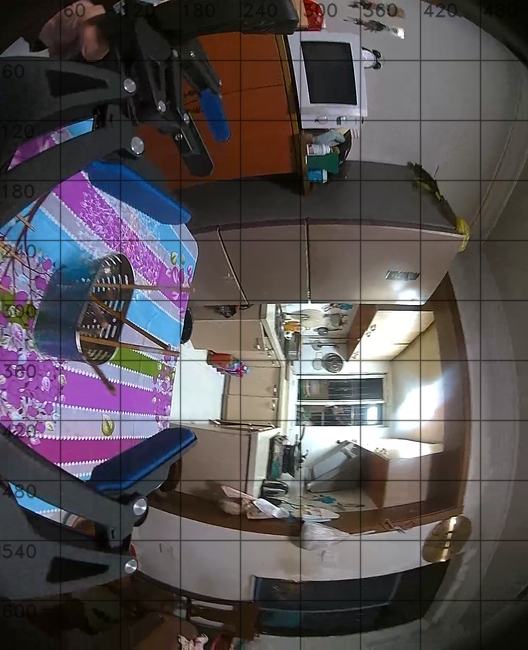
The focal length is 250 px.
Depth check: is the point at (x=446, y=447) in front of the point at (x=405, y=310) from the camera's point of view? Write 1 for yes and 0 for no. 1
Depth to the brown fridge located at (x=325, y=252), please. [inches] 38.7 in.
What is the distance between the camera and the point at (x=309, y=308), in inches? 108.9 in.
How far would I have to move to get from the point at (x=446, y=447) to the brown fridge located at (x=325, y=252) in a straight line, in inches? 57.9 in.
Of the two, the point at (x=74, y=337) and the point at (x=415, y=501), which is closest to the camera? The point at (x=74, y=337).
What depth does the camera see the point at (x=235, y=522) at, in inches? 42.7 in.
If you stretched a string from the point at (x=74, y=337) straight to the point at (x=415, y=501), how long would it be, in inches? 75.6 in.
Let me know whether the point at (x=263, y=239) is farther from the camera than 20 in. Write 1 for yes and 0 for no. 1
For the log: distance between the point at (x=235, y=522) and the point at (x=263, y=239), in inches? 57.8 in.
